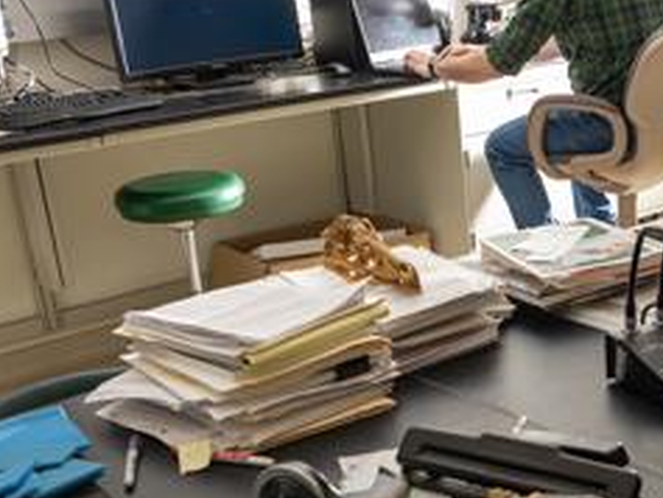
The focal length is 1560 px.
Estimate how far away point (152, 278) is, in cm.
380.7
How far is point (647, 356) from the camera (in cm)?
179.1
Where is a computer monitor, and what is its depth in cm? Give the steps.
Pixel: (200, 6)
Edges: (107, 9), (295, 6)
Span in pixels = sqrt((295 - 107)^2 + (9 - 6)^2) = 188 px
Actual span: about 42.0 cm
Depth = focal length * actual span / span in pixels = 1560 * 42.0 / 188 = 348.5 cm
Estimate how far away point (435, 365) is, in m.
1.914
